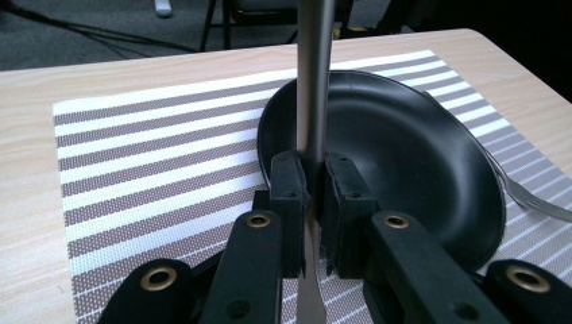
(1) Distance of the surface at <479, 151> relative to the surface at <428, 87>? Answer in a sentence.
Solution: A straight line from the surface at <428, 87> to the surface at <479, 151> would be 0.125 m long.
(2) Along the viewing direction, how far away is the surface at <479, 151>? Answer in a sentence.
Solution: Seen from the camera, the surface at <479, 151> lies at a depth of 0.266 m.
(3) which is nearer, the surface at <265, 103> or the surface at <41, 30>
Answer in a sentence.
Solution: Between the surface at <265, 103> and the surface at <41, 30>, the one that comes first in depth is the surface at <265, 103>.
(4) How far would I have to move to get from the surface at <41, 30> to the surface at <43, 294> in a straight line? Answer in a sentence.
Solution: As the crow flies, the surface at <41, 30> to the surface at <43, 294> is 1.536 m.
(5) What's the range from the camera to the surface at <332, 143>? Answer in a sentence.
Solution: Looking through the camera, the surface at <332, 143> is about 0.263 m away.
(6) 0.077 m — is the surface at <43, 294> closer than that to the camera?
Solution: no
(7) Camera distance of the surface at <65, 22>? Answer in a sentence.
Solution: Along the camera's viewing axis, the surface at <65, 22> is 1.284 m out.
